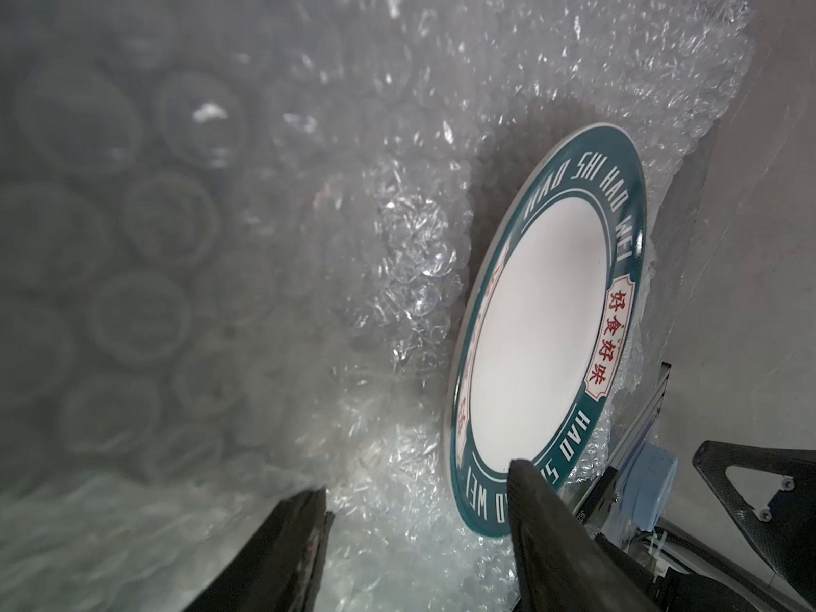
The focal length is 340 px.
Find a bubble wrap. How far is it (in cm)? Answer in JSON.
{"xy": [226, 183], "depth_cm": 6.5}
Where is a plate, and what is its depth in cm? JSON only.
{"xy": [549, 309], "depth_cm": 16.9}
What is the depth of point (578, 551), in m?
0.064
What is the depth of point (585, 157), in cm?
12.7
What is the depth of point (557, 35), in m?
0.119
